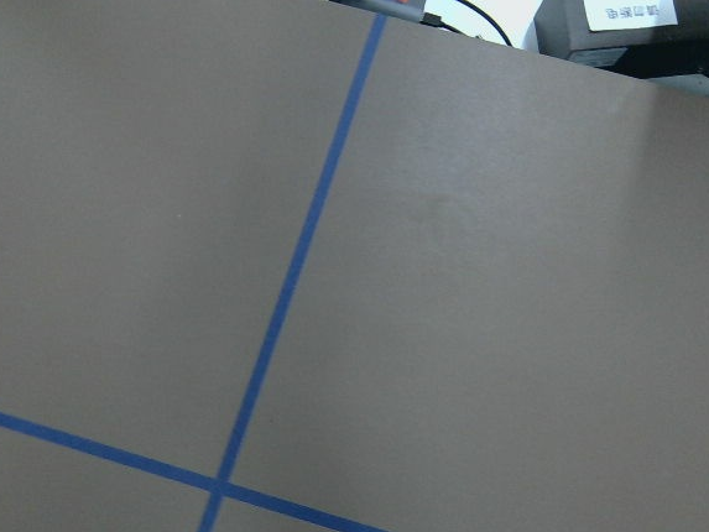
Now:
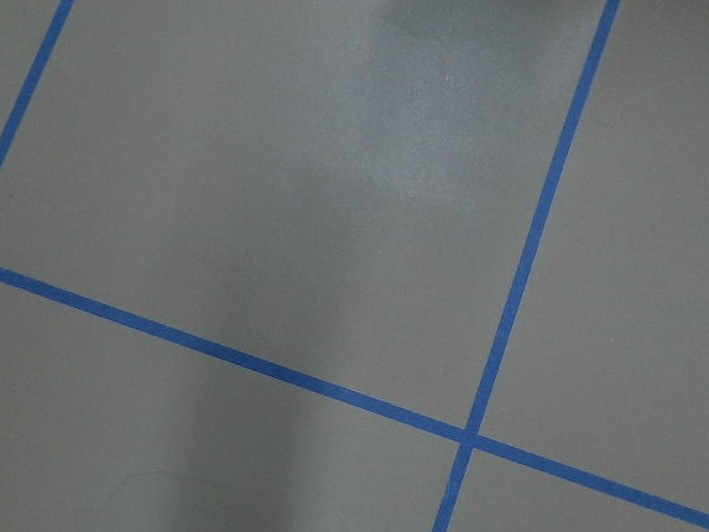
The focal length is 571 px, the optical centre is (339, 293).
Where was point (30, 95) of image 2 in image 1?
[282, 317]
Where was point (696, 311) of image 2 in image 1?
out of view
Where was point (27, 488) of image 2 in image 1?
out of view
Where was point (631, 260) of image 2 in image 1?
out of view
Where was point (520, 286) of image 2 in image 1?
out of view
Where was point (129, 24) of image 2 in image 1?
[372, 240]
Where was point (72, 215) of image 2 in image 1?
[332, 438]
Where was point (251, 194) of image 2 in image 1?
[507, 408]
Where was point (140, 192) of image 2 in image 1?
[397, 410]
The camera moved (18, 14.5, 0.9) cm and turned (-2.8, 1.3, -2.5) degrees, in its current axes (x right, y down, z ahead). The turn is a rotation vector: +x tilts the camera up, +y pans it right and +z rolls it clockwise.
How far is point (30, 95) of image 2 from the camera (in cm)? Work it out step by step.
In image 1: (282, 317)
Lens distortion: small
Corrected for the turn = (282, 317) rotated by (2.8, -1.3, 2.5) degrees = (269, 286)
Shift in x = 269 - 30 = 239 px
Pixels from centre = 269 - 339 = -70 px
Depth = (focal length * move right - pixels from centre * move ahead) / shift = (571 * 18 - (-70) * 0.9) / 239 = (10278 - (-63)) / 239 = 10341 / 239 = 43.3 cm
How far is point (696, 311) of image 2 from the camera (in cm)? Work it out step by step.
In image 1: out of view, so can't triangulate
Depth by eye ~ 42.8 cm
